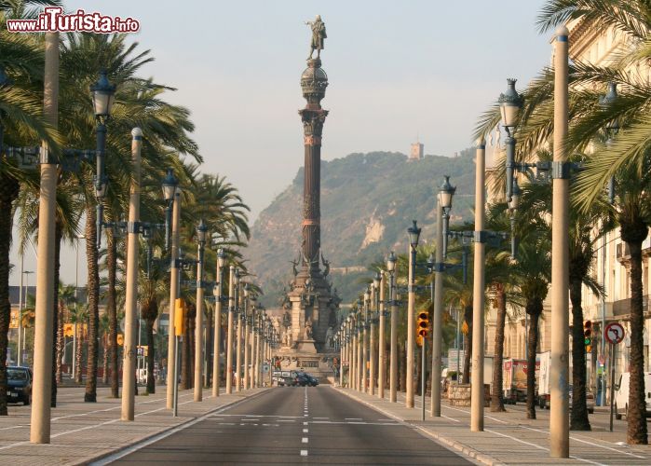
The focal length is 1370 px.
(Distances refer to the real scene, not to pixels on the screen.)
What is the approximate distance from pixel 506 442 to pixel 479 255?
740cm

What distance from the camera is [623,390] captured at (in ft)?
184

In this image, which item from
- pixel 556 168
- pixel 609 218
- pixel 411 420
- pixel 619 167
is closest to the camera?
pixel 619 167

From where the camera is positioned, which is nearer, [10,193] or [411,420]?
[10,193]

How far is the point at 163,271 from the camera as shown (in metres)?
72.6

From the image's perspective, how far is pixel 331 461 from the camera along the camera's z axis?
2589 centimetres

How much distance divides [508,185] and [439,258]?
2324cm

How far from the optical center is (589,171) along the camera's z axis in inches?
920

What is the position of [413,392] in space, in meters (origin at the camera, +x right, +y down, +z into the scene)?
(3.93, 7.17, 61.50)

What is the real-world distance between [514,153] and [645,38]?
5.47 meters

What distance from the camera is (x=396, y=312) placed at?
74.9m

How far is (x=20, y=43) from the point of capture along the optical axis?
31.9 metres

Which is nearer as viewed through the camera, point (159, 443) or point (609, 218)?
point (159, 443)

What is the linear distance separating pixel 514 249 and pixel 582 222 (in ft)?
8.28

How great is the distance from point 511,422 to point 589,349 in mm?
10532

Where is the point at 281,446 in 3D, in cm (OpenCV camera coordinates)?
(-97, 474, 3036)

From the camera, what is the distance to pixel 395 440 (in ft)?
113

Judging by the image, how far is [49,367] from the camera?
88.6 feet

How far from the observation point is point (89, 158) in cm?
2803

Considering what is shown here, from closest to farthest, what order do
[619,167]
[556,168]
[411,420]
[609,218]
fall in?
1. [619,167]
2. [556,168]
3. [609,218]
4. [411,420]

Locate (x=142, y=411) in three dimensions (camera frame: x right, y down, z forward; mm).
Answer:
(-6444, 6296, 48375)

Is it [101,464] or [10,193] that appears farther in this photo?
[10,193]

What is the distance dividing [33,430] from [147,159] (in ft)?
87.5
